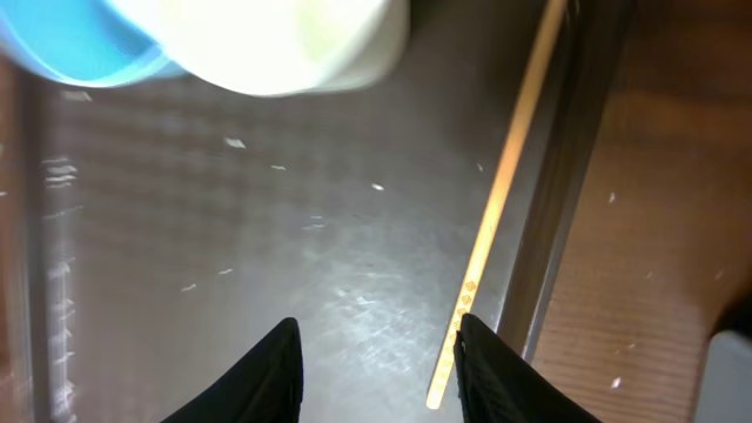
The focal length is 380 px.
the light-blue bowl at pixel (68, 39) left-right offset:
left 14.3 centimetres
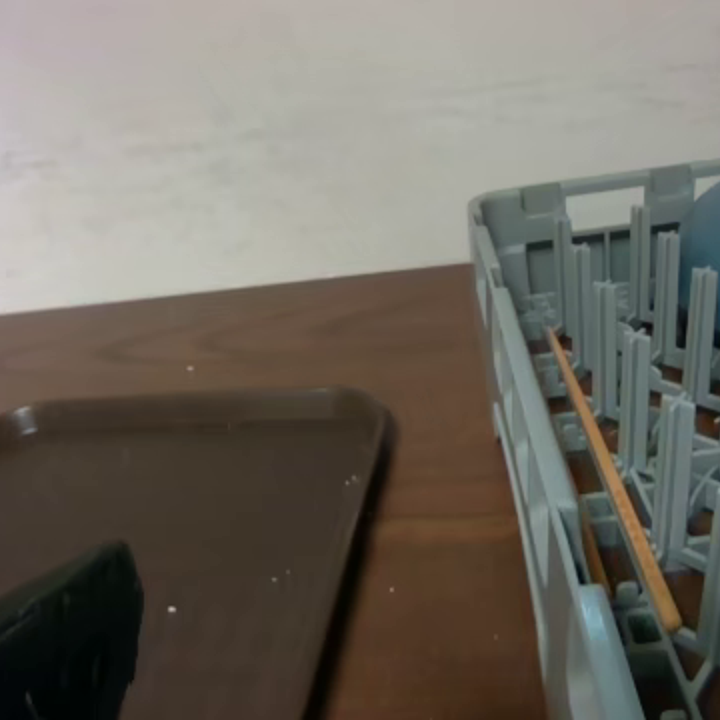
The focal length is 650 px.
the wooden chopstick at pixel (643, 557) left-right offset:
right 8.0 centimetres
